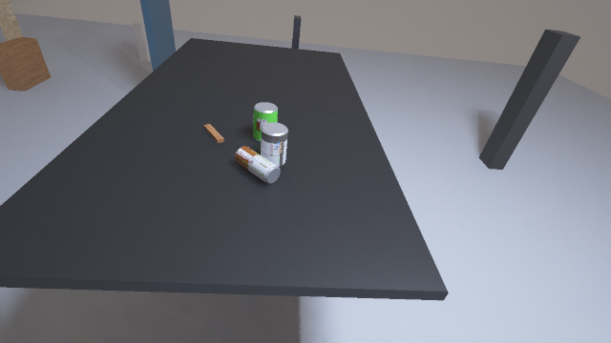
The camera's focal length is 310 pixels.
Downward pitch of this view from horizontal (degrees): 35
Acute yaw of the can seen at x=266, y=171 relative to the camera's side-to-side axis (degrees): 42
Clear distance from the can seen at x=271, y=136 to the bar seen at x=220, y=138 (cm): 14.4
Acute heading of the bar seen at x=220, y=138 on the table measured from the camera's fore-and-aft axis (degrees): 41
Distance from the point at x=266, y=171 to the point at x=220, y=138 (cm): 25.9
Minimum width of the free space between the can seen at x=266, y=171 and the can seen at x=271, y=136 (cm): 0.9
